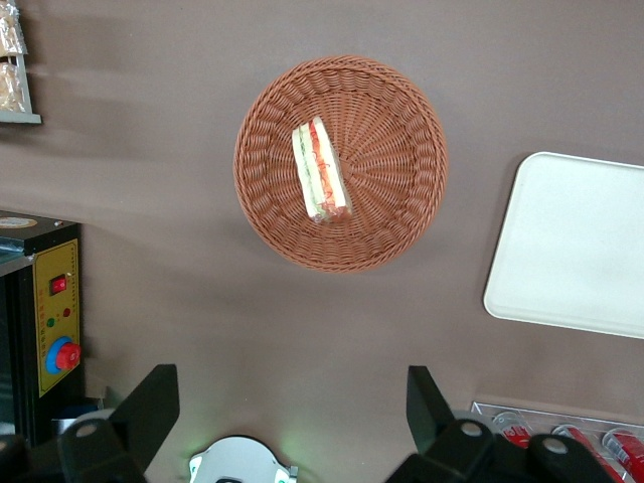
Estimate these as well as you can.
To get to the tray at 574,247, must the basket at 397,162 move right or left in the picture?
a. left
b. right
b
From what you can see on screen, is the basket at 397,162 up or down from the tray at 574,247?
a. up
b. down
a
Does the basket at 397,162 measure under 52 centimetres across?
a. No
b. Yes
b
